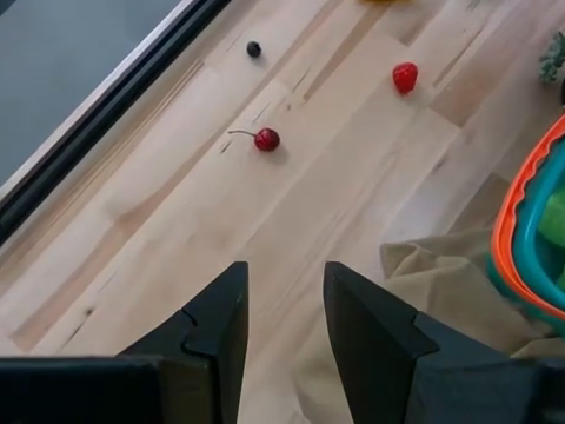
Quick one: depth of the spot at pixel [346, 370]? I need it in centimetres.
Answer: 8.8 cm.
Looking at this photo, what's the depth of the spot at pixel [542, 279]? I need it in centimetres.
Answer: 24.5 cm.
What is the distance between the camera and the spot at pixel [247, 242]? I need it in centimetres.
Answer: 34.6 cm.
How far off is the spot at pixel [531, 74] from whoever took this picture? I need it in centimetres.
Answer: 38.9 cm.
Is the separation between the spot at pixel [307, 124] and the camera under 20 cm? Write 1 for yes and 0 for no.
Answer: 0
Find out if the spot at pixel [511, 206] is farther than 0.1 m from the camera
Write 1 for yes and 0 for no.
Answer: 1
